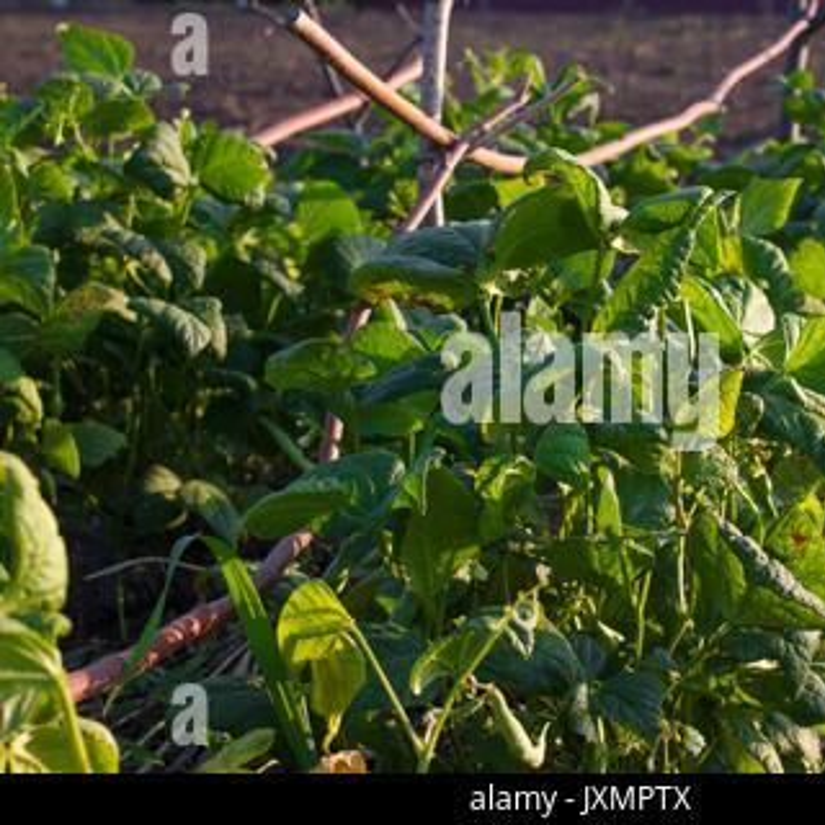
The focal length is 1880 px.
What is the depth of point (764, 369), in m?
1.460
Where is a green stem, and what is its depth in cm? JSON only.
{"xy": [388, 689], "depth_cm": 131.1}
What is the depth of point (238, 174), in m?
2.151
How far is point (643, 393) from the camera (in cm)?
136.2
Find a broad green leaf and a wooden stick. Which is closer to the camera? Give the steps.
Broad green leaf: pixel (266, 656), depth ≈ 137.2 cm
Wooden stick: pixel (184, 625), depth ≈ 151.9 cm
Comparison: 137.2 < 151.9
Closer: broad green leaf
